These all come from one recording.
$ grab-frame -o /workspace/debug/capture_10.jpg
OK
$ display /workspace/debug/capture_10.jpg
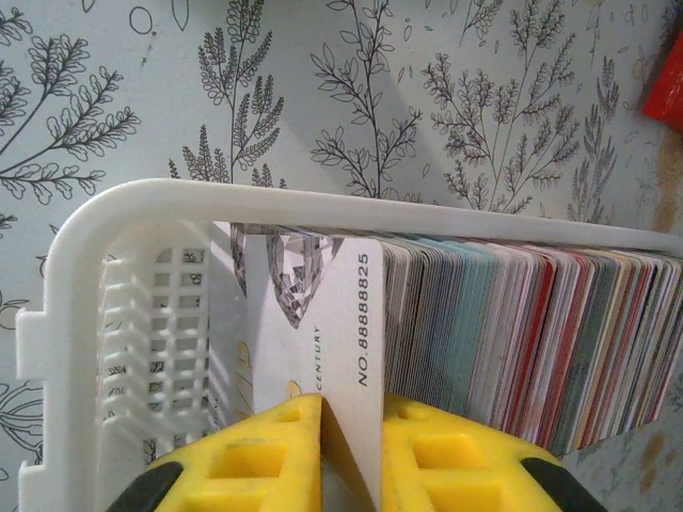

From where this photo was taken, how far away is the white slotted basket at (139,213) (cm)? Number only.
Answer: 8.2
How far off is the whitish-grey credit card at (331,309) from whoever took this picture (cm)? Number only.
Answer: 8.4
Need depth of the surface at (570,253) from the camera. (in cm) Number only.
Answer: 14.1
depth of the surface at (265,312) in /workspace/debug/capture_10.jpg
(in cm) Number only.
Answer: 10.9
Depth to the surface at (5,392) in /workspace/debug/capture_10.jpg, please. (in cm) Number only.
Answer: 11.5
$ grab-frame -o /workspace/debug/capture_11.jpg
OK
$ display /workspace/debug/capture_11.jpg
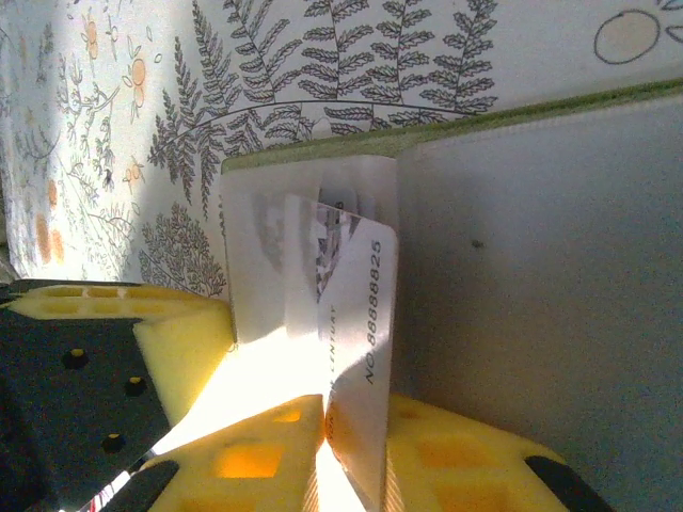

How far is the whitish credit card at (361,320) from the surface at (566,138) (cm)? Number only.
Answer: 4.8
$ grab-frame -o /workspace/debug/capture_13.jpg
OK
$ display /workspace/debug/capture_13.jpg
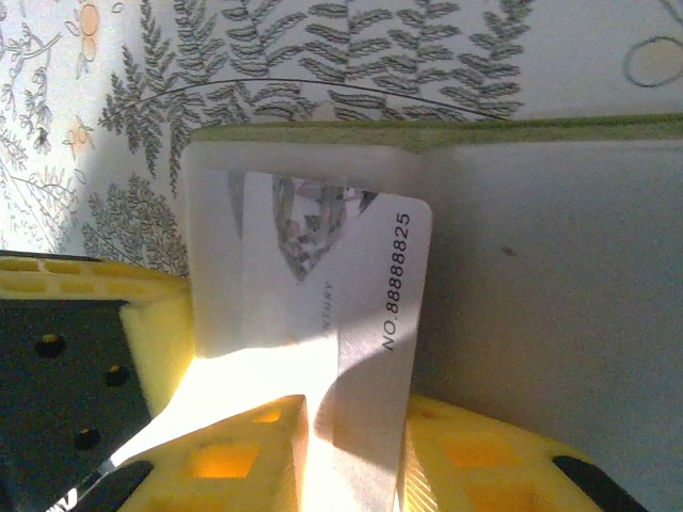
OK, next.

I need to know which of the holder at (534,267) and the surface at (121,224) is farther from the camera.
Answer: surface at (121,224)
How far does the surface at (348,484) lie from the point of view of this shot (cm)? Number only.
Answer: 9.5
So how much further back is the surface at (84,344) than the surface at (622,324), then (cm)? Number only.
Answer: 2.4
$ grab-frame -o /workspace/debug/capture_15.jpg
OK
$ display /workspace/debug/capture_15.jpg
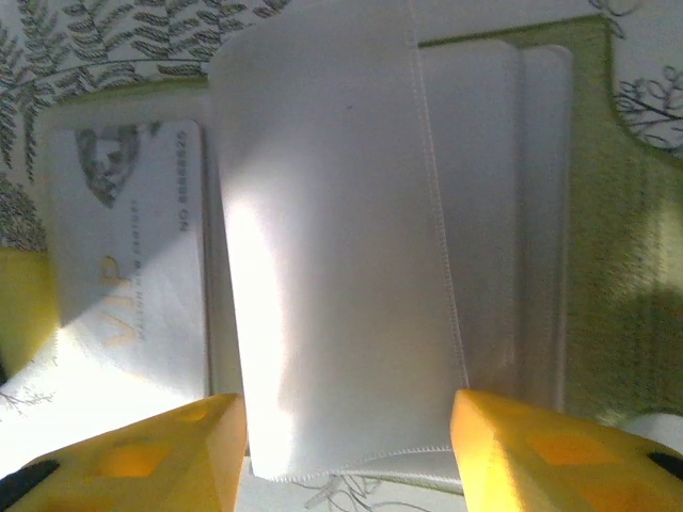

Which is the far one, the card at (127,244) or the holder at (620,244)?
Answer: card
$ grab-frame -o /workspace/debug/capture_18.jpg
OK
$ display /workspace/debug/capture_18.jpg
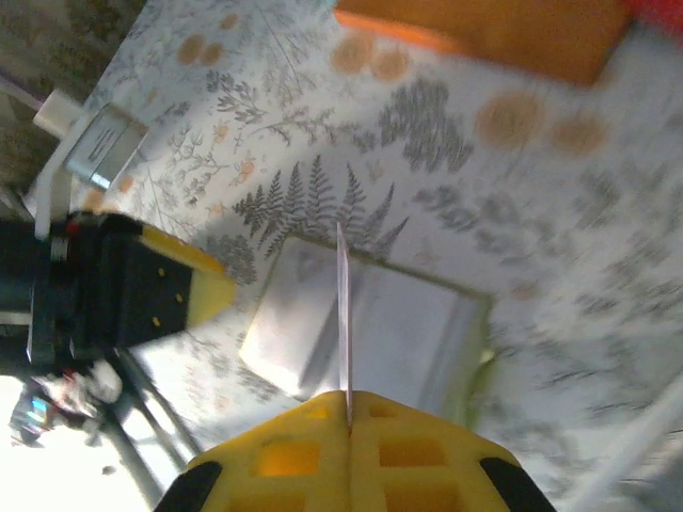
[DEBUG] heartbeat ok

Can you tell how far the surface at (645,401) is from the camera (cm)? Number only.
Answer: 19.6
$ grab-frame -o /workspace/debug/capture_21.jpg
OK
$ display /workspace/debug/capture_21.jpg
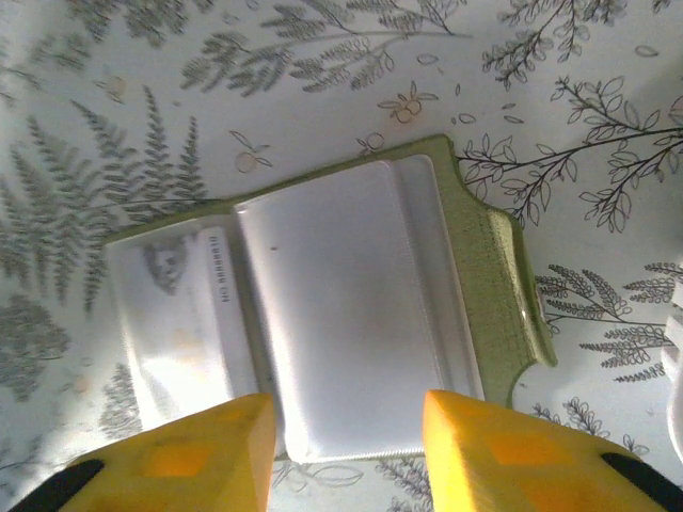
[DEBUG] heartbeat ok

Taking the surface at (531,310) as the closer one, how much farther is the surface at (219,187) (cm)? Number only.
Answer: 3.7
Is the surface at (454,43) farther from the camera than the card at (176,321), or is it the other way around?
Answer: card at (176,321)
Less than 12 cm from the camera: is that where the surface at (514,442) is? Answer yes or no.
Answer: yes
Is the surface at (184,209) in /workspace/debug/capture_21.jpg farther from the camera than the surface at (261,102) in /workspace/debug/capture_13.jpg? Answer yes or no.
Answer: yes
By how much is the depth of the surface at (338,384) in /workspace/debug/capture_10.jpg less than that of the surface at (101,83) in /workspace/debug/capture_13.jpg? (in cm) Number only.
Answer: 7.3
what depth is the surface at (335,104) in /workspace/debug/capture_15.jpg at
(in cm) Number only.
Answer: 8.9
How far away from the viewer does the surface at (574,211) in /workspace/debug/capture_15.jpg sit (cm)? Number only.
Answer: 8.4
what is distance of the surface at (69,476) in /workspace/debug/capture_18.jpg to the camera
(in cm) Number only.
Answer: 36.3
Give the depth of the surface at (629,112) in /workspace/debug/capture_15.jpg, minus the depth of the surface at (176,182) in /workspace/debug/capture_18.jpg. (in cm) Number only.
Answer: -32.0
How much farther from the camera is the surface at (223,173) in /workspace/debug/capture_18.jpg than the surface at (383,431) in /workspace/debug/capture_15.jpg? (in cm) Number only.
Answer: 27.8
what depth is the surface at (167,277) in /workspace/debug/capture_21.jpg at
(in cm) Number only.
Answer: 16.4
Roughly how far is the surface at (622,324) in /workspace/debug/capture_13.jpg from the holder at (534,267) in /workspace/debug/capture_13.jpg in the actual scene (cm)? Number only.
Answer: 1.8
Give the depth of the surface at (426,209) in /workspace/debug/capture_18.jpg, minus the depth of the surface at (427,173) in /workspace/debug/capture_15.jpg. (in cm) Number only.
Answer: 18.7
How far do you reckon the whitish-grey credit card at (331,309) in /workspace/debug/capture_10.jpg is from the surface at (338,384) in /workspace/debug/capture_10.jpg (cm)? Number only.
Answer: 1.5
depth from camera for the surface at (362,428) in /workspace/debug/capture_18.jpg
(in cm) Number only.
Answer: 7.3
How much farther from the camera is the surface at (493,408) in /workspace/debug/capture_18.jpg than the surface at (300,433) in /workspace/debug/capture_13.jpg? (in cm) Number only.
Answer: 14.3
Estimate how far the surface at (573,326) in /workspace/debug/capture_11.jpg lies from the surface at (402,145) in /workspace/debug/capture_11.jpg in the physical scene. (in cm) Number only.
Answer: 5.1
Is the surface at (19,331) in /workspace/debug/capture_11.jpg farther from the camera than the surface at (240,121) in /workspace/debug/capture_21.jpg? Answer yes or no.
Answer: no
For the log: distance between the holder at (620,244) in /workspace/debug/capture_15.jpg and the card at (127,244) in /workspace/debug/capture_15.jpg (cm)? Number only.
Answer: 12.0
